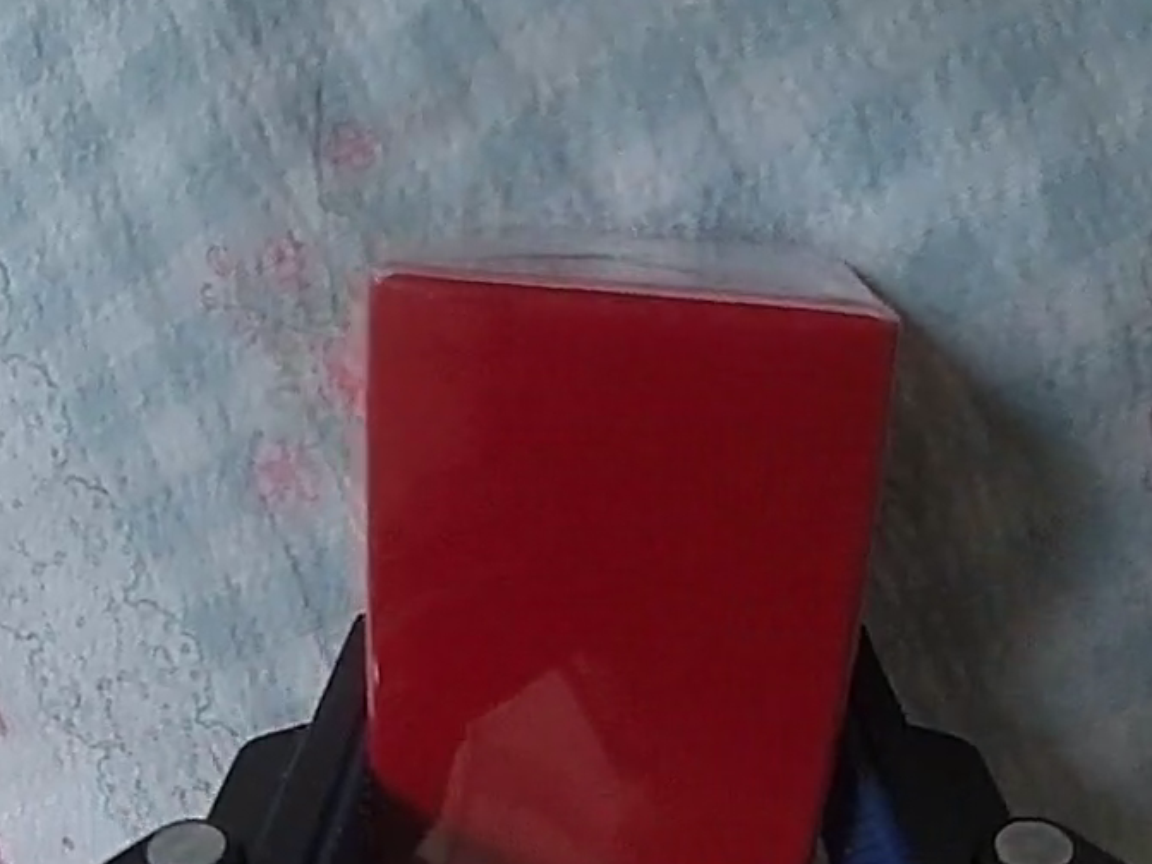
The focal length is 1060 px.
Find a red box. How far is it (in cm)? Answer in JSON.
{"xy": [630, 450], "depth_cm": 8.0}
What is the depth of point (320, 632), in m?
0.142
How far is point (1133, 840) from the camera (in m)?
0.118
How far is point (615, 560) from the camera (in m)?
0.082
